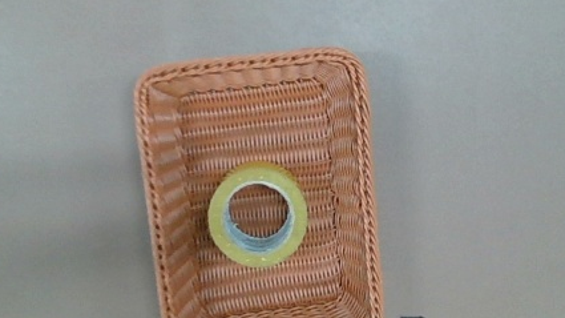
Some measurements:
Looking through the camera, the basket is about 60.1 cm away.
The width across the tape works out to 11.0 cm.
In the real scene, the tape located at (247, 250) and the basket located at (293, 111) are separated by 16.7 cm, point to point.
